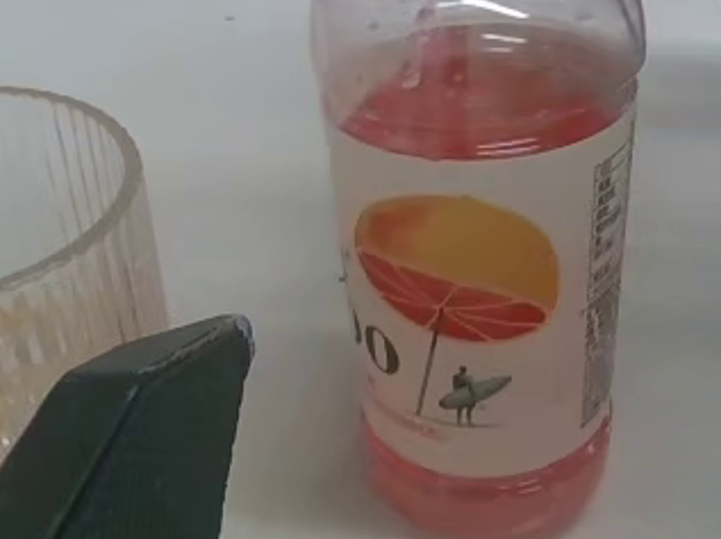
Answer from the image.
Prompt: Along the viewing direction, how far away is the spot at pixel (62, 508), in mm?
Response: ~65 mm

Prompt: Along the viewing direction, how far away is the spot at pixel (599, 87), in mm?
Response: ~159 mm

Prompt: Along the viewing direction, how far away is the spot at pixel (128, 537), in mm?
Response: ~71 mm

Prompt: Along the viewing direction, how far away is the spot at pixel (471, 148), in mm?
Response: ~159 mm

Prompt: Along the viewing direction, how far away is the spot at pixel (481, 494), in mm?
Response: ~208 mm

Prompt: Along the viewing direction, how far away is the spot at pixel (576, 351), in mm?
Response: ~189 mm

